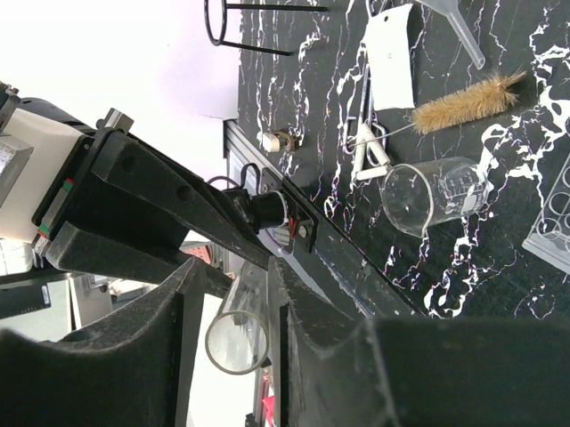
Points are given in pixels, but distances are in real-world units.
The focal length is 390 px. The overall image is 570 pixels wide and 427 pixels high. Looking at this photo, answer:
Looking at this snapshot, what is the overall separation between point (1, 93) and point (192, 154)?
78.1 centimetres

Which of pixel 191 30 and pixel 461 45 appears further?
pixel 191 30

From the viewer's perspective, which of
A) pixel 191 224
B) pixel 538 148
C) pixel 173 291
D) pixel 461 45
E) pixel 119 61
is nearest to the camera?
pixel 173 291

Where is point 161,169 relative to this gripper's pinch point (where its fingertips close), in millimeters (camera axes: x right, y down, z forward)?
(-41, -41, 38)

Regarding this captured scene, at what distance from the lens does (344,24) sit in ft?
1.515

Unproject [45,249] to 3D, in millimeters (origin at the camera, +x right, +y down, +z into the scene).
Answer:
(-115, 17, 175)

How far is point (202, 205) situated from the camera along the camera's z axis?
0.659ft

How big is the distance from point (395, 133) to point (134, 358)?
0.397 metres

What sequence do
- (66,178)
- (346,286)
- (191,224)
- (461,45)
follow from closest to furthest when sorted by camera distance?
1. (66,178)
2. (191,224)
3. (461,45)
4. (346,286)

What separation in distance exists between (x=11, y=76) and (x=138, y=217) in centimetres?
65.5

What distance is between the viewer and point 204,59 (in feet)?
2.574

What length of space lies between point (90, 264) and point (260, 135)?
59.5 centimetres

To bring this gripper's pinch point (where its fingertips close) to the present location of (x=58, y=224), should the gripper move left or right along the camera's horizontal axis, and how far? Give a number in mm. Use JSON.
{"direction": "left", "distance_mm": 86}

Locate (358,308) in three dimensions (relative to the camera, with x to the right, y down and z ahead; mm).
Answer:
(101, 132, 546)

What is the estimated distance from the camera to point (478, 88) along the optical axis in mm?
307

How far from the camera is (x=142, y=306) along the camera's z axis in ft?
0.293

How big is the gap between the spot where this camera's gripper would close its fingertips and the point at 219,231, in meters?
0.060

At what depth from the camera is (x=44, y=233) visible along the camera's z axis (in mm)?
172

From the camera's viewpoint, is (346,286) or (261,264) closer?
(261,264)

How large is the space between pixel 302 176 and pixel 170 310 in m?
0.537

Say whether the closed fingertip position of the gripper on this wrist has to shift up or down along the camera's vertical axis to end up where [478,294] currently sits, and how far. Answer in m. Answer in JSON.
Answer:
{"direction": "down", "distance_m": 0.055}

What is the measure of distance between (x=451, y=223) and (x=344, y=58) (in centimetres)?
23.5

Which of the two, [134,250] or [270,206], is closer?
[134,250]

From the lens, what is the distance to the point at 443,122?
34.0 cm

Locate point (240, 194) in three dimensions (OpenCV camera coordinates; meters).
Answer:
(-0.075, -0.032, 0.646)

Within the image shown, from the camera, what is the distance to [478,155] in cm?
33.9

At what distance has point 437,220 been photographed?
317 millimetres
